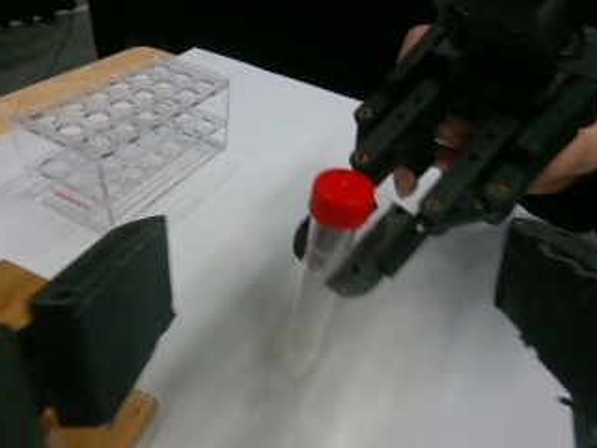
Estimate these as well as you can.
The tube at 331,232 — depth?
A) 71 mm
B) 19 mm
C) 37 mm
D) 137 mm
D
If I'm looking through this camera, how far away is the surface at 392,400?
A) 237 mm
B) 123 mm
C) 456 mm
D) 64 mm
A
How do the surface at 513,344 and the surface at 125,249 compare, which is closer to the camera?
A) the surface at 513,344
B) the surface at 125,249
B
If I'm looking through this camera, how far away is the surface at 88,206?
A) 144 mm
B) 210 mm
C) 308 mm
C
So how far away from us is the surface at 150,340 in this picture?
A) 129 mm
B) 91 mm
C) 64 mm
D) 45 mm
B
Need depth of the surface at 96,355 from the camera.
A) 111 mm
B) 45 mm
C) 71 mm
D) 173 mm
C
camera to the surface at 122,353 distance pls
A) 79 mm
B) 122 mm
A
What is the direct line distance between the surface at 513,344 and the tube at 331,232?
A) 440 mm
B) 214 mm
B
